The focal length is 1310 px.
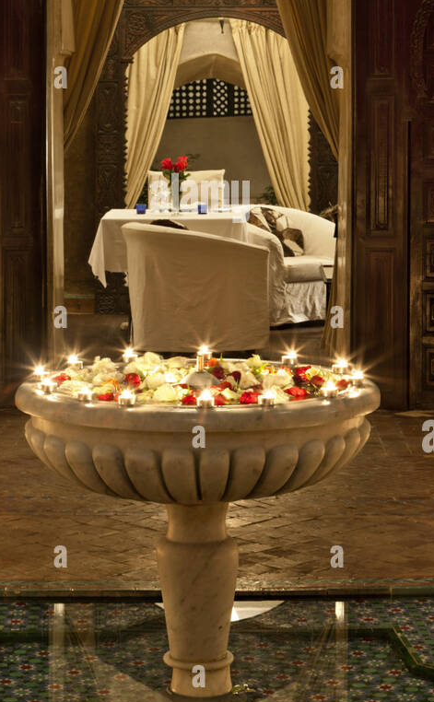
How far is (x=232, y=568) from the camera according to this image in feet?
11.9

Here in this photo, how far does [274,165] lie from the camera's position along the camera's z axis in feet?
46.0

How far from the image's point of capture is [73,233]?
40.6 ft

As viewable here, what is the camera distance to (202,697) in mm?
3568

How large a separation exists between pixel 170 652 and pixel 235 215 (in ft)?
23.3

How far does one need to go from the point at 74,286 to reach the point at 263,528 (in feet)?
24.8

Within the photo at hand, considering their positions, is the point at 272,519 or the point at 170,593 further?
the point at 272,519

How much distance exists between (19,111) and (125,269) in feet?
11.2

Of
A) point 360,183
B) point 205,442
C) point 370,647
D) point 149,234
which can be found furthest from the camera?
point 149,234

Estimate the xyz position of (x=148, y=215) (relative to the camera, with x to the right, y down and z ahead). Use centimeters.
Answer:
(-53, -106, 1011)

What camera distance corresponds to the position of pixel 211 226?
10064 millimetres

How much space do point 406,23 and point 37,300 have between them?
2.56 metres

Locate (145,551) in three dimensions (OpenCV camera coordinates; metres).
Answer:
(-0.26, 0.73, 4.86)

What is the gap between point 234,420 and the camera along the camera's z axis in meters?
3.22

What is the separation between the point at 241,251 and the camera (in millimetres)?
8704

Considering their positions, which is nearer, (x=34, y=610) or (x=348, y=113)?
(x=34, y=610)

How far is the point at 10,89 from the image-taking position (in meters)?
7.14

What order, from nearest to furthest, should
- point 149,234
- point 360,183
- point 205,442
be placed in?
1. point 205,442
2. point 360,183
3. point 149,234

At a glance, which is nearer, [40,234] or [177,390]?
[177,390]

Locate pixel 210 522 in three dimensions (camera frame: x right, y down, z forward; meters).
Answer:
(-0.02, 0.46, 3.56)

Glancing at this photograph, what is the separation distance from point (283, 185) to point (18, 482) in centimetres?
858

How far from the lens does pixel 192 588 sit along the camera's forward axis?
3.57m

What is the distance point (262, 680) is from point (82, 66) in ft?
15.8
